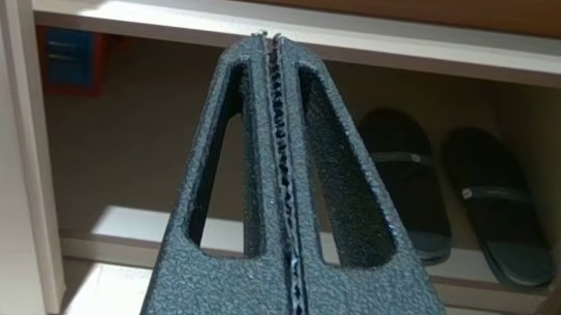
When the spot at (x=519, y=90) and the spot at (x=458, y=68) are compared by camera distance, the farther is the spot at (x=519, y=90).
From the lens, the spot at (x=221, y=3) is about 0.675 m away.
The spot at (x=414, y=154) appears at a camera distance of 1.052 m.
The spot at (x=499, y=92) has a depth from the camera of 1.145 m.
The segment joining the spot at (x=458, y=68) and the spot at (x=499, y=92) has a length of 0.502 m.
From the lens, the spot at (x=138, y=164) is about 1.001 m away.
